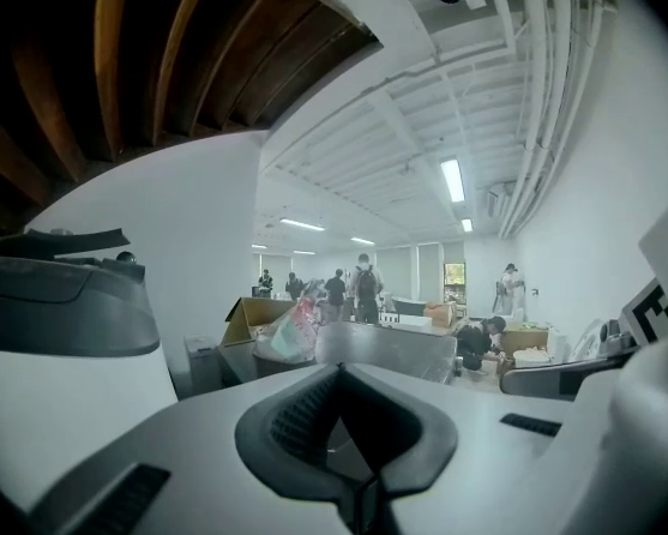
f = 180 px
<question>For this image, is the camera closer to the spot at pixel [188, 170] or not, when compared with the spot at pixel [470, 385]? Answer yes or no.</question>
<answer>yes</answer>
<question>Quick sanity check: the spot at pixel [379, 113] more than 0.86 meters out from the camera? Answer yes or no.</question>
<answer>yes</answer>
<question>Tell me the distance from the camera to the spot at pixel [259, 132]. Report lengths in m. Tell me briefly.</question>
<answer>Maybe 1.50 meters.</answer>
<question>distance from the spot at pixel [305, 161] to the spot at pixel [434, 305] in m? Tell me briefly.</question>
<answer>The distance is about 4.64 meters.</answer>
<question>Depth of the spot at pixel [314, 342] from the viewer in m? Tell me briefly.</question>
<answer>0.47 meters or so.</answer>
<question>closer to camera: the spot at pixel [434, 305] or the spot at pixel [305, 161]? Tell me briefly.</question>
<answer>The spot at pixel [305, 161] is the nearer one.</answer>
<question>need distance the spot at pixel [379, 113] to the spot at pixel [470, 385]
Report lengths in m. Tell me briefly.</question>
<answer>~3.37 meters</answer>
